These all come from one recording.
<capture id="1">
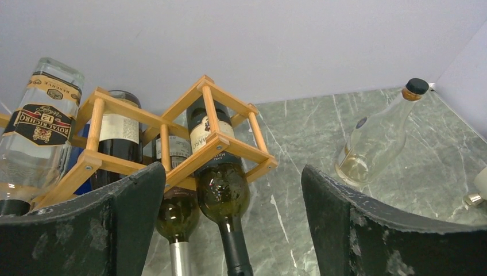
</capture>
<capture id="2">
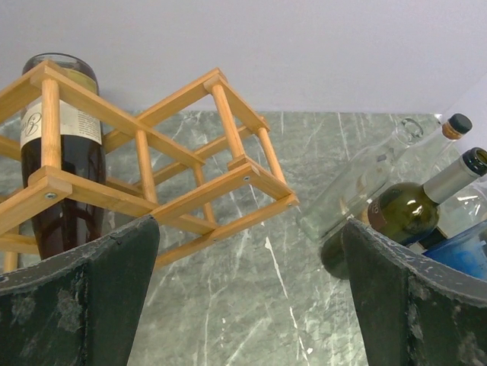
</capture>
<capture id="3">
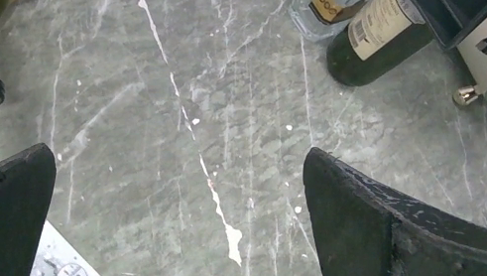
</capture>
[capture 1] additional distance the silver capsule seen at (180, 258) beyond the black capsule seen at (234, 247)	0.053 m.
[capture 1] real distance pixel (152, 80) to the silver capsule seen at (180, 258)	0.399 m.
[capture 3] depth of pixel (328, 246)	0.126 m.
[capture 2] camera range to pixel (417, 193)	0.371 m.
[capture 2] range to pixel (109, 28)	0.470 m.
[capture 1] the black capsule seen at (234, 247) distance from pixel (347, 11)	0.542 m.
